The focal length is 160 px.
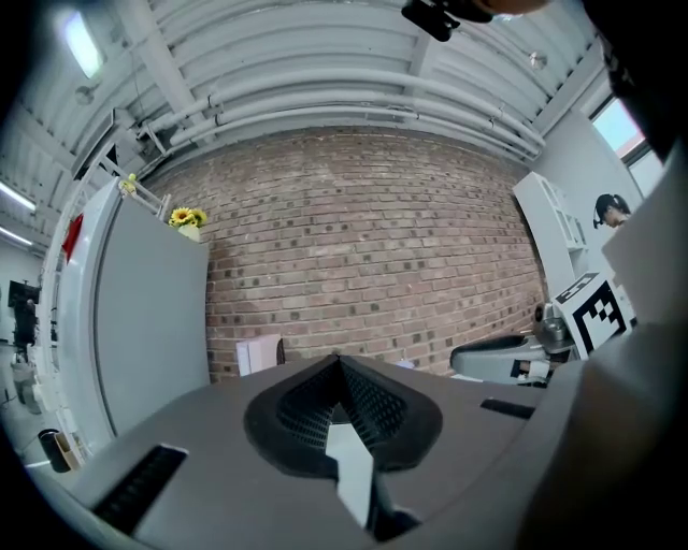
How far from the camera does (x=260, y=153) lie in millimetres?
974

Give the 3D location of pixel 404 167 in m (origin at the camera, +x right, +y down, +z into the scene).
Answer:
(0.422, -0.743, 0.983)

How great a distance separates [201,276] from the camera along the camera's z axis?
0.622 metres

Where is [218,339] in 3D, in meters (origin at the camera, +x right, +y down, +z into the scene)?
(-0.626, 0.337, 0.653)

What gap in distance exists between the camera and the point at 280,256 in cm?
77.5

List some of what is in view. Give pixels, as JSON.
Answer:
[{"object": "yellow sunflower", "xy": [185, 217]}]

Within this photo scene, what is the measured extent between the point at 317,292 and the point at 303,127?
54.51 inches

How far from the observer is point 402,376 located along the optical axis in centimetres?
6.7

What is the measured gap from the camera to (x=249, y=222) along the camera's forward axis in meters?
0.817

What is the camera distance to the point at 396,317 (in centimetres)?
72.6

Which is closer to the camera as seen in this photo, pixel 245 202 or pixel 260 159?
pixel 245 202

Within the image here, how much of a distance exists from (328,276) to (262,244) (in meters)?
0.389

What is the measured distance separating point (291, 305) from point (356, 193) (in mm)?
710

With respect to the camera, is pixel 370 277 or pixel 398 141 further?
pixel 398 141

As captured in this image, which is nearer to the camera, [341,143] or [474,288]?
[474,288]

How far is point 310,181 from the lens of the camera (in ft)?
2.969

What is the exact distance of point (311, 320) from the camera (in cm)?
70.5

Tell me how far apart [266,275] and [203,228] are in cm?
57.3
